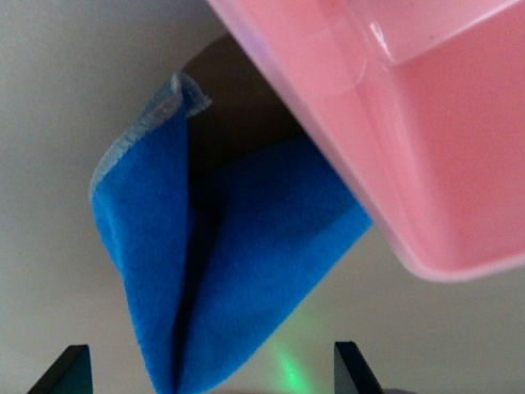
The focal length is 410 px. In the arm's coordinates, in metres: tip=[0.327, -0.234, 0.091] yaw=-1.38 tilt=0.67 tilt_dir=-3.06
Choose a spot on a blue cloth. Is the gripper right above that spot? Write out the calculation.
Blue cloth: pixel (216, 255)
Spot straight below the gripper: (218, 313)
Error right in the picture ≈ -0.003 m
Error up in the picture ≈ 0.011 m
Picture right, in the arm's axes = (cos(yaw), sin(yaw)) = (cos(-1.38), sin(-1.38)) = (0.190, -0.982)
Picture up, in the arm's axes = (-sin(yaw), cos(yaw)) = (0.982, 0.190)
Move = error right × picture right + error up × picture up = -0.003 × (0.190, -0.982) + 0.011 × (0.982, 0.190) = (0.010, 0.005) m
Target = tip + move = (0.327, -0.234) + (0.010, 0.005) = (0.337, -0.229) m
Length of the move = √(0.010² + 0.005²) = 0.011 m
Lined up (within 0.02 m)? 0.011 < 0.02, so yes
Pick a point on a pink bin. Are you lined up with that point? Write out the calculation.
Pink bin: pixel (423, 57)
Spot straight below the gripper: (218, 313)
Error right in the picture ≈ 0.079 m
Error up in the picture ≈ 0.079 m
Picture right, in the arm's axes = (cos(yaw), sin(yaw)) = (cos(-1.38), sin(-1.38)) = (0.190, -0.982)
Picture up, in the arm's axes = (-sin(yaw), cos(yaw)) = (0.982, 0.190)
Move = error right × picture right + error up × picture up = 0.079 × (0.190, -0.982) + 0.079 × (0.982, 0.190) = (0.093, -0.063) m
Target = tip + move = (0.327, -0.234) + (0.093, -0.063) = (0.420, -0.297) m
Length of the move = √(0.093² + (-0.063)²) = 0.112 m
Lined up (within 0.02 m)? 0.112 ≥ 0.02, so no
